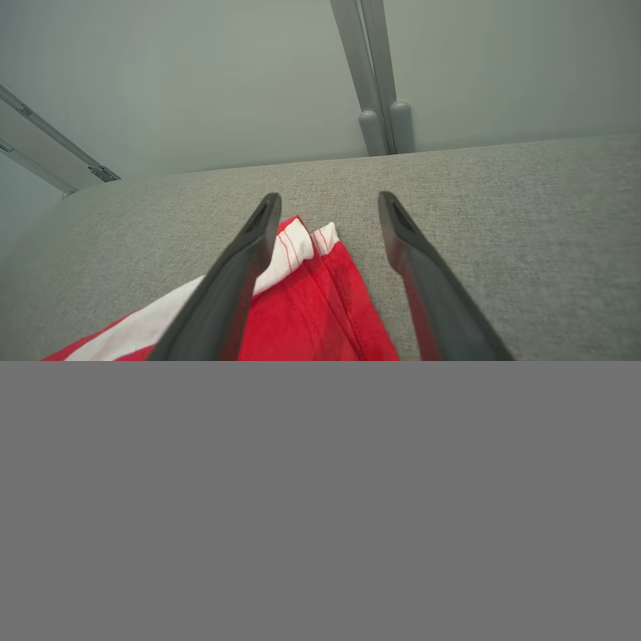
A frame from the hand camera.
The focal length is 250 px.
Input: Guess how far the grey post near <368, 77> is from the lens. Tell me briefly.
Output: Estimated at 437 millimeters.
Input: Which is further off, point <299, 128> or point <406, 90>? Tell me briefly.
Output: That's point <299, 128>.
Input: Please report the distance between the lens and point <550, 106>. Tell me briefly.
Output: Close to 413 millimeters.
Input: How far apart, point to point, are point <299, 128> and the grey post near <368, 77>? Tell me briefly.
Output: Around 190 millimeters.
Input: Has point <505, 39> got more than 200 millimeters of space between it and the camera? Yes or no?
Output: yes
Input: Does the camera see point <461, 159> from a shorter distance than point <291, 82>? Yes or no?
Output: yes
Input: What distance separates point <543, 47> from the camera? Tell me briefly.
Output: It's 346 millimeters away.
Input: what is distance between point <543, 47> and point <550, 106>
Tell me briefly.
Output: Roughly 117 millimeters.
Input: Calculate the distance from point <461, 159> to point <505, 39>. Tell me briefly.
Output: 314 millimeters or so.
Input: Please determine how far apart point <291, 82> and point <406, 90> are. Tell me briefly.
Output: Looks like 212 millimeters.
